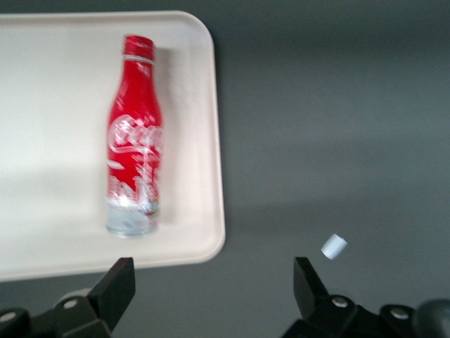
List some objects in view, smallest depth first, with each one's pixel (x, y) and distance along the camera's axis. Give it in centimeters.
1. red coca-cola bottle: [134, 134], 24.9 cm
2. white plastic tray: [60, 74], 27.7 cm
3. small white block: [335, 244], 33.9 cm

